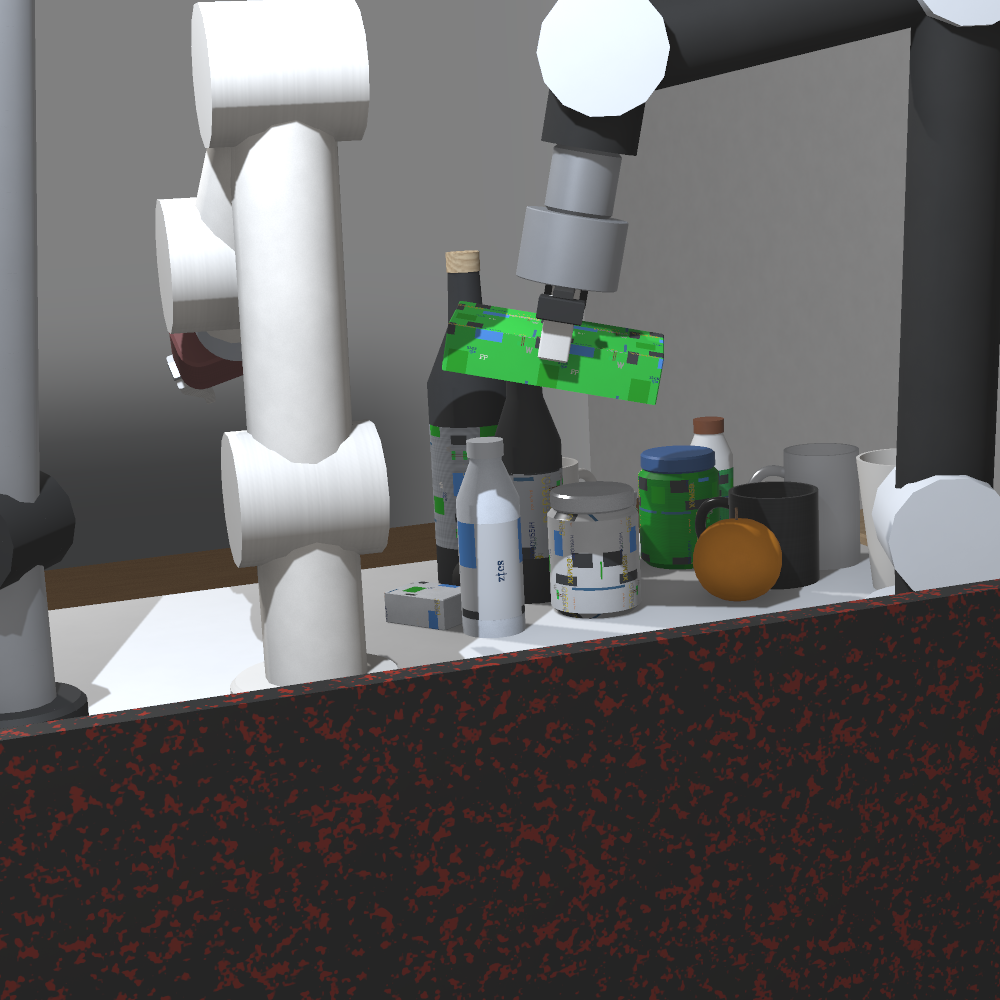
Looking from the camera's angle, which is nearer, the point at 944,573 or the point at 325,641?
the point at 325,641

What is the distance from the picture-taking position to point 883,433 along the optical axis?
543.3 centimetres

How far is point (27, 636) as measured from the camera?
126.7 centimetres

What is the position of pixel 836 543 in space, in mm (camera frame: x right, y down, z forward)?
(304, 39, 1692)

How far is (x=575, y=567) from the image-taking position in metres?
1.559

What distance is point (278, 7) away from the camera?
3.926 feet

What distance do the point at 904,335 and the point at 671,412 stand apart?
503.7 cm

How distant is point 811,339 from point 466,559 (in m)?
4.297

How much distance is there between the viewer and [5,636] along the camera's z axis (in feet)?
4.134

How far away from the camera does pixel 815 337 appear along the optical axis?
5.655 m

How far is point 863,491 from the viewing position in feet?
5.250

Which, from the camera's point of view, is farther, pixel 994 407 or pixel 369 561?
pixel 369 561

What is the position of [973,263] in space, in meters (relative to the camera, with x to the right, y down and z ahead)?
(0.342, -0.171, 1.353)

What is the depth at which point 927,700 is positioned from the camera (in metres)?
1.117

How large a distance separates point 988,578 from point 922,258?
240 millimetres

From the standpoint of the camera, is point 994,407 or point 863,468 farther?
point 863,468

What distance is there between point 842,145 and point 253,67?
4461 mm
